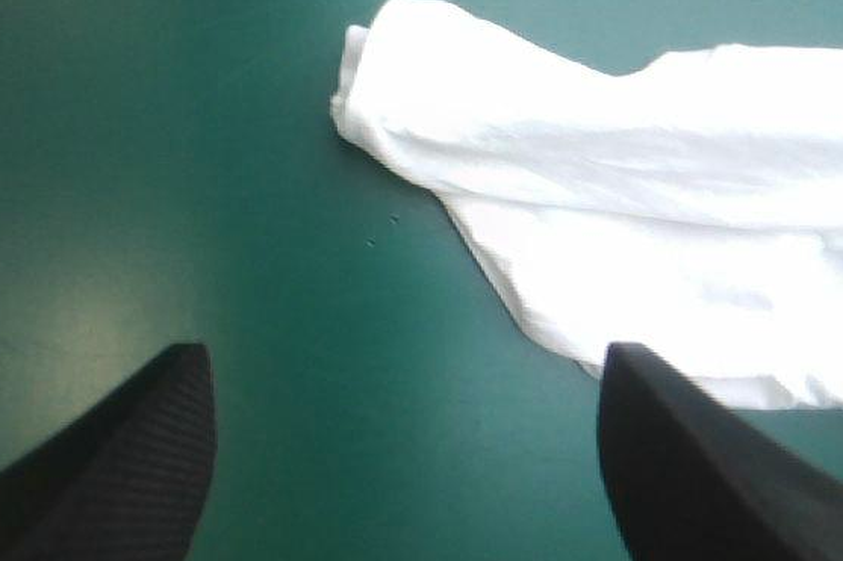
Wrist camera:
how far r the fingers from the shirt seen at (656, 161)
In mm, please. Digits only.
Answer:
190
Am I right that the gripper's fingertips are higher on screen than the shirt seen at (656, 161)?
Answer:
no
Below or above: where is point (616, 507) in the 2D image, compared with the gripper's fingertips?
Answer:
below
